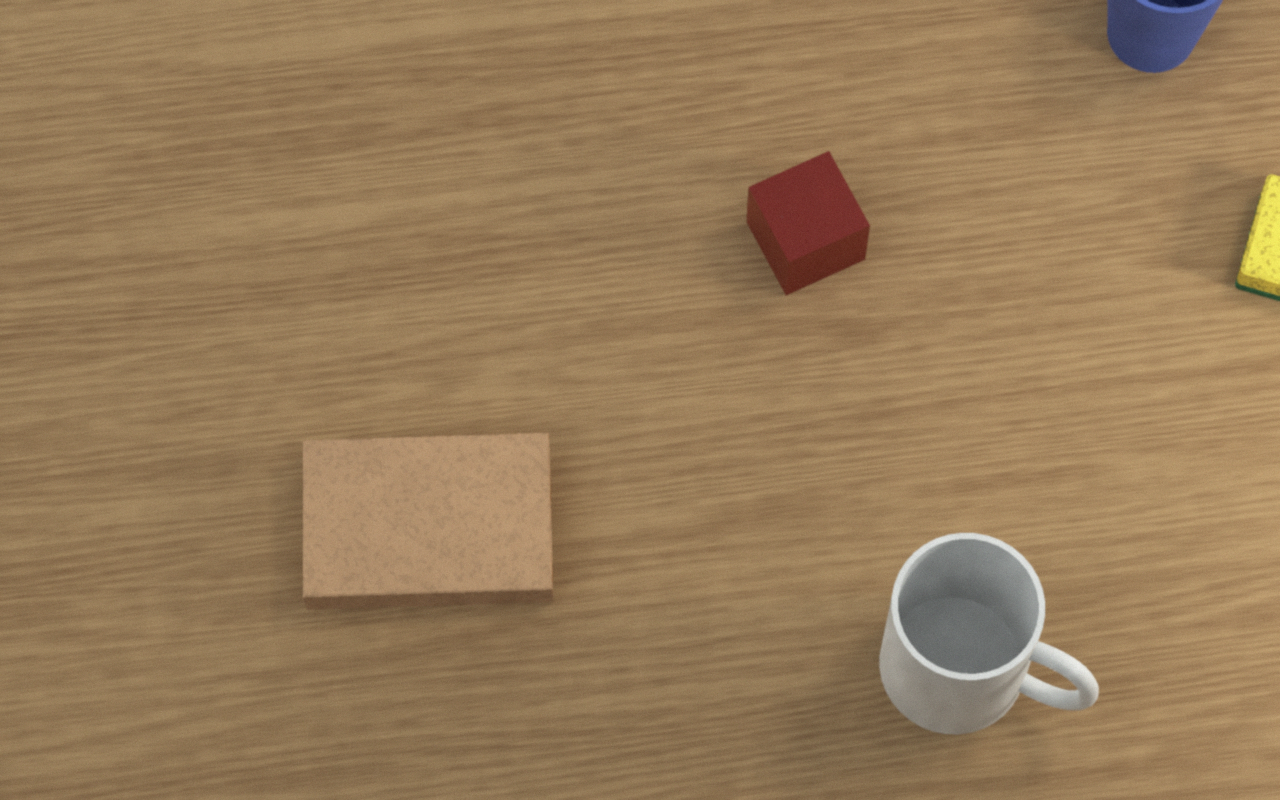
* **the mug at pixel (971, 630) depth from viewpoint:** 1.86 m
* **viewer distance to the spot at pixel (1054, 654):** 1.77 m
* **distance between the box at pixel (427, 521) and the cube at pixel (807, 223):** 0.25 m
* **the cube at pixel (807, 223) depth from viewpoint:** 1.89 m
* **the box at pixel (427, 521) distance from viewpoint:** 1.86 m
